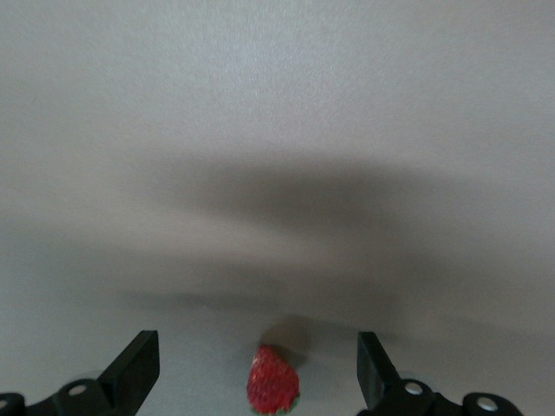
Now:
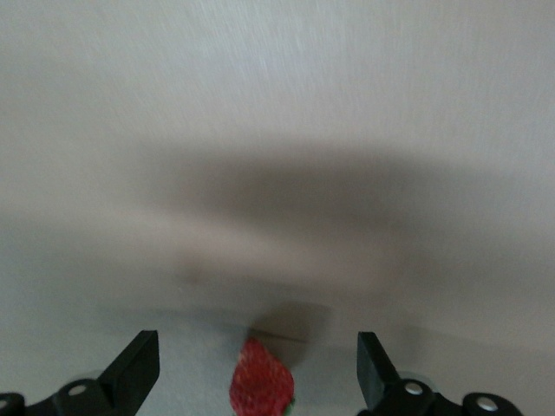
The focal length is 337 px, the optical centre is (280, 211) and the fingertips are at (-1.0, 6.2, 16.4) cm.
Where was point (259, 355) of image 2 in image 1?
[270, 358]
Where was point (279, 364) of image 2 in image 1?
[286, 365]
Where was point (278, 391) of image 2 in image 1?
[286, 387]
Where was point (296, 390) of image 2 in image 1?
[301, 386]
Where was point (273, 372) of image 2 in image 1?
[281, 371]
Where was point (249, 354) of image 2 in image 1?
[261, 358]
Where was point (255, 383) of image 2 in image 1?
[267, 381]
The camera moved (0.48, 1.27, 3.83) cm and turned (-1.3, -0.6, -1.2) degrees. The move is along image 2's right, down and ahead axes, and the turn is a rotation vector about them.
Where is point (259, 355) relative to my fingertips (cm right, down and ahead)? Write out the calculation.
In image 1: (270, 358)
Lens distortion: small
With the camera's turn undone = (270, 358) rotated by (1.3, 0.6, 1.2) degrees = (271, 349)
Parallax in x = 271 - 259 = 12 px
Pixels from centre = 271 - 280 = -9 px
Depth = (focal length * move right - pixels from centre * move ahead) / parallax = (337 * 0.48 - (-9) * 3.83) / 12 = (161.76 - (-34.47)) / 12 = 196.23 / 12 = 16.4 cm
Right of the camera = (x - centre x) * depth / focal length = (259 - 280) * 16.4 / 337 = -1.0 cm
Down from the camera = (y - centre y) * depth / focal length = (355 - 211) * 16.4 / 337 = 7.0 cm
Offset = (right, down, depth) - fingertips = (-1.0, 7.0, 16.4) - (-1.0, 6.2, 16.4) = (0.0, 0.8, 0.0) cm
Between the fingers? yes
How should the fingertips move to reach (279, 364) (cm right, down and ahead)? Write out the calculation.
In image 1: (286, 365)
Lens distortion: small
With the camera's turn undone = (286, 365) rotated by (1.3, 0.6, 1.2) degrees = (286, 356)
Parallax in y = 356 - 364 = -8 px, too small to triangulate
Depth by eye: about 15.6 cm
Right of the camera = (x - centre x) * depth / focal length = (279 - 280) * 15.6 / 337 = 0.0 cm
Down from the camera = (y - centre y) * depth / focal length = (364 - 211) * 15.6 / 337 = 7.1 cm
Offset = (right, down, depth) - fingertips = (0.0, 7.1, 15.6) - (-1.0, 6.2, 16.4) = (1.0, 0.9, -0.8) cm
Between the fingers? yes
